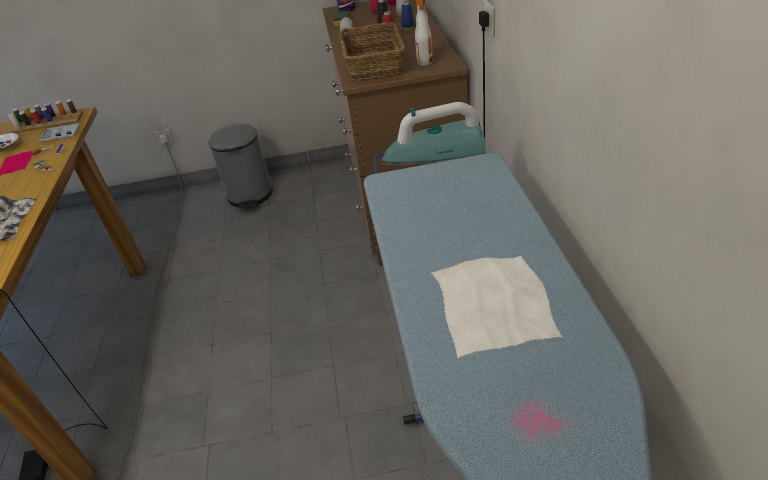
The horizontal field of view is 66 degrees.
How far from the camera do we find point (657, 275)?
3.462 feet

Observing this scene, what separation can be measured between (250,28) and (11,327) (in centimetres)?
173.7

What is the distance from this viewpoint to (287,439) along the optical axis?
1.973 meters

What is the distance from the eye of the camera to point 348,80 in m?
2.115

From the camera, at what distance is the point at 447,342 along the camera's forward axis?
3.561 feet

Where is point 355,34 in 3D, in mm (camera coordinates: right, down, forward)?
(-110, -792, 2261)

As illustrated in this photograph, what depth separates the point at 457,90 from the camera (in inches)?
84.20

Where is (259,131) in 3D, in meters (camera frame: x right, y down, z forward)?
(-0.675, -0.588, 3.179)

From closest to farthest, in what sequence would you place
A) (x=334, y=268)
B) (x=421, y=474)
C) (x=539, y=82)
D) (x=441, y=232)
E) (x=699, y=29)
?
(x=699, y=29) → (x=441, y=232) → (x=539, y=82) → (x=421, y=474) → (x=334, y=268)

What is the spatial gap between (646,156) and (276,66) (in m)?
2.320

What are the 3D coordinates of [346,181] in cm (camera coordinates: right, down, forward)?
(-20.2, -31.6, 316.3)

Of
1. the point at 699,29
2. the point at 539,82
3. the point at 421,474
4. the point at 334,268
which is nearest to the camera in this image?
the point at 699,29

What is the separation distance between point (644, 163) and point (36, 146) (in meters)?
2.112

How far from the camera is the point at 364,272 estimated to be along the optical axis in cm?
258.0

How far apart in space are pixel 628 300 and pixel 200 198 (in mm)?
2526

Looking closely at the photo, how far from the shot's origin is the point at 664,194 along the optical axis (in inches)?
38.66

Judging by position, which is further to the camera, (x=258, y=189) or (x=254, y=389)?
(x=258, y=189)

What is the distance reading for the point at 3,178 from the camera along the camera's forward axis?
202.2 cm

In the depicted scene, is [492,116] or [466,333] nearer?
[466,333]

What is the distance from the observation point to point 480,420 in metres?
0.952

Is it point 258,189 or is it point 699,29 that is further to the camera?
point 258,189

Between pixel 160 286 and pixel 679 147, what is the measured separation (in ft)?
7.590

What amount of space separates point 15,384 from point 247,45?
1.894 m
